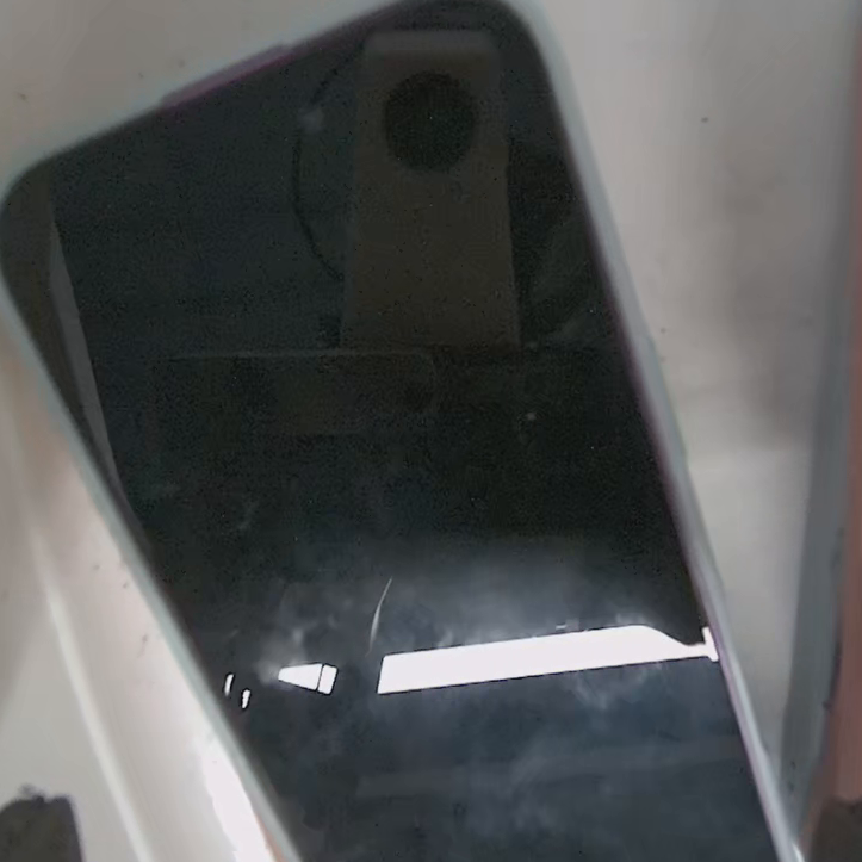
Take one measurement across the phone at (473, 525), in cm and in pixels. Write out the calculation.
Physical size ≈ 7.9 cm
Edges: (188, 651), (659, 443)
Size in the image = sqrt((659 - 188)^2 + (651 - 443)^2) = 515 px
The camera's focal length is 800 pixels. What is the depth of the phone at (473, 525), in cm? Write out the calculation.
Distance = focal length * physical size / size in the image = 800 * 7.9 / 515 = 12.3 cm
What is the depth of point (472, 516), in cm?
12.2
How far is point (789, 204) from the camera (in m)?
0.114
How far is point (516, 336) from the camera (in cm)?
11.6
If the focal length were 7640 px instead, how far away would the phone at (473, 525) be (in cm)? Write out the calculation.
Distance = focal length * physical size / size in the image = 7640 * 7.9 / 515 = 117.2 cm
